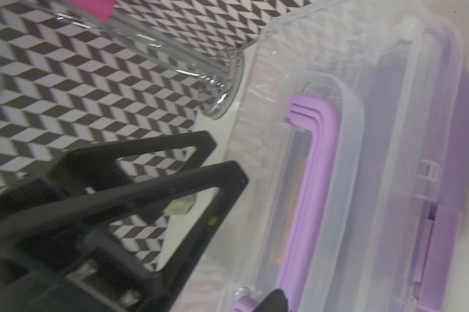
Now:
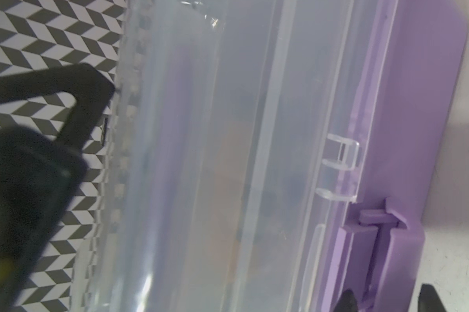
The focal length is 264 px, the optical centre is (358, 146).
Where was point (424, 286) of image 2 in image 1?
on the gripper
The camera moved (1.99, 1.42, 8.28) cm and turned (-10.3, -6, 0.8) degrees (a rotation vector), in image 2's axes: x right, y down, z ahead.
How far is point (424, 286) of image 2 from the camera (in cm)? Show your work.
Same point in image 1: it moves with the camera, so can't triangulate
Depth ≈ 9.2 cm
